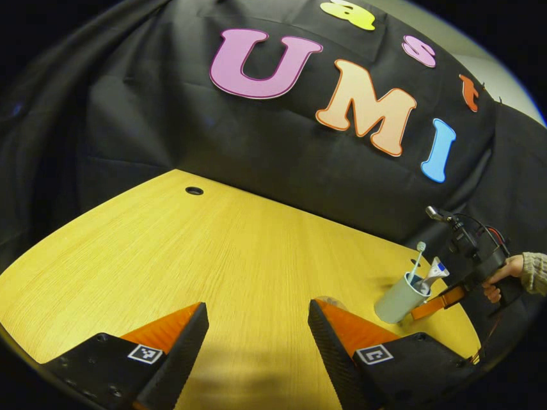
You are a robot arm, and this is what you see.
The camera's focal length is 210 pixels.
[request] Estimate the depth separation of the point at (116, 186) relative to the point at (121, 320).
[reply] Approx. 0.398 m
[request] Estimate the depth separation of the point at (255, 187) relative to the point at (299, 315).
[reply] Approx. 0.402 m
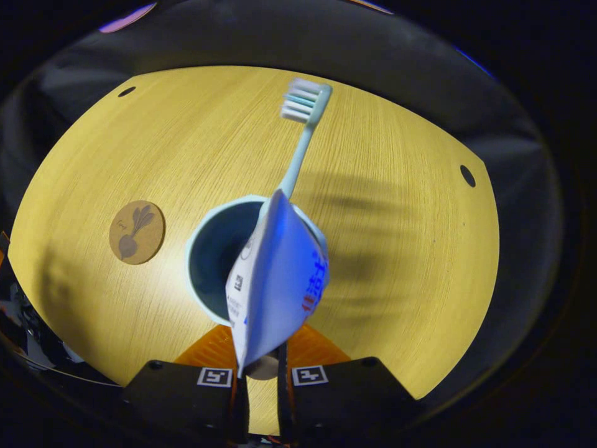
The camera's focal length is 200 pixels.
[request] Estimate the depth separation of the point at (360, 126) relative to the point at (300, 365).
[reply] Approx. 0.207 m
